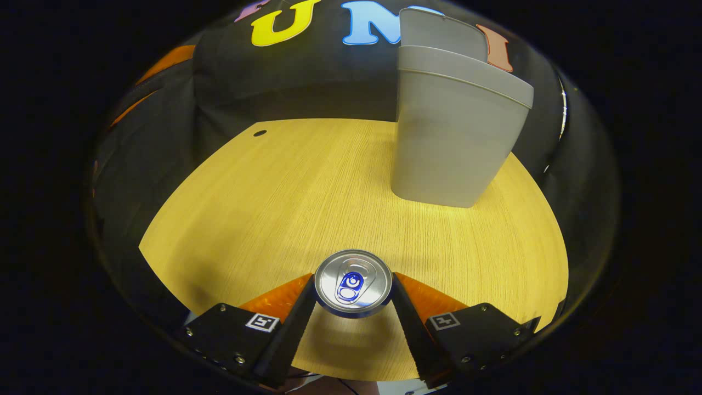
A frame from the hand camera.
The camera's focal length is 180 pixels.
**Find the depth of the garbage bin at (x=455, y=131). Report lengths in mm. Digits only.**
177

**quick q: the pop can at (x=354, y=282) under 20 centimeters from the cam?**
Yes.

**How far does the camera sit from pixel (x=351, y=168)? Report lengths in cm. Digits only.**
36.1

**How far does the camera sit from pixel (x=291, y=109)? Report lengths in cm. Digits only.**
54.9

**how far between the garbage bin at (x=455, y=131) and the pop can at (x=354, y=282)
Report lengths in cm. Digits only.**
22.2

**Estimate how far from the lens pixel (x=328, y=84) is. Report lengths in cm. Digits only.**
45.0

